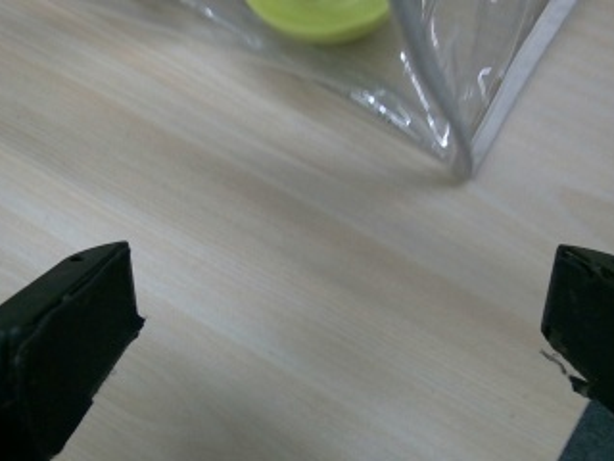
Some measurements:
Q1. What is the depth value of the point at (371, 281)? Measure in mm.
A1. Close to 215 mm.

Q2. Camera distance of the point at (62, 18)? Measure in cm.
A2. It's roughly 23.3 cm from the lens.

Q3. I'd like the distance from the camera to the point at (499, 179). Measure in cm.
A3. 21.3 cm, roughly.

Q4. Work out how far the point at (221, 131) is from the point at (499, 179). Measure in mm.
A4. About 147 mm.

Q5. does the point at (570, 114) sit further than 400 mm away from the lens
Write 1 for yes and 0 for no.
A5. 0

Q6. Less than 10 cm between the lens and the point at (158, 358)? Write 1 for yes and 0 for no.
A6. 0

